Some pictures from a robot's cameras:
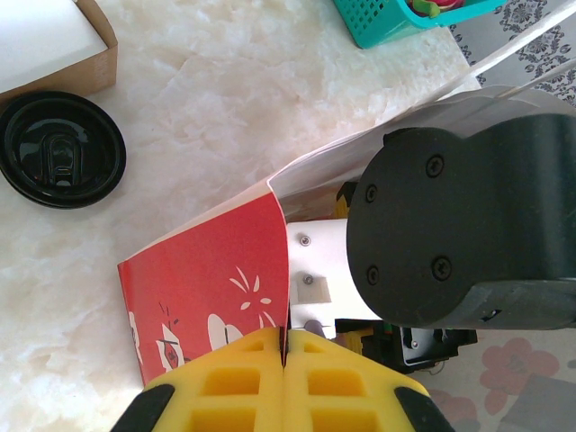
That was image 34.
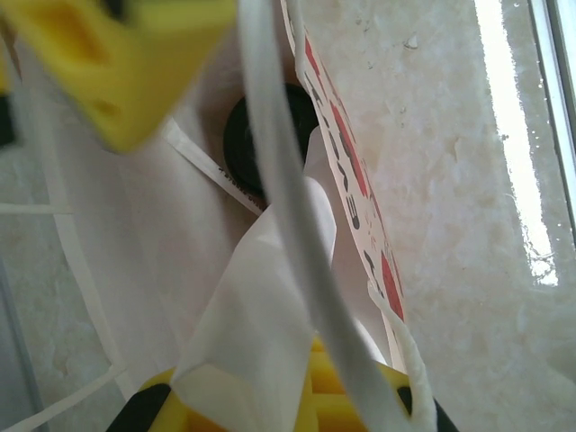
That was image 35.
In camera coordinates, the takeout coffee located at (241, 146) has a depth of 27 centimetres.
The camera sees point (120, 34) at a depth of 5 centimetres.
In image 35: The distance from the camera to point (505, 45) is 32 centimetres.
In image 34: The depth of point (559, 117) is 7 centimetres.
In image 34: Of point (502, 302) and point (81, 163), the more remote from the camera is point (81, 163).
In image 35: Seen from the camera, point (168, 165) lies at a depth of 24 centimetres.
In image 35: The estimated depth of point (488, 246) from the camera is 34 centimetres.
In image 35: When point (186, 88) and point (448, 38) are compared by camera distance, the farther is point (448, 38).
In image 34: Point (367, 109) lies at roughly 48 centimetres from the camera.
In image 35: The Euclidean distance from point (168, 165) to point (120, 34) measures 19 centimetres.
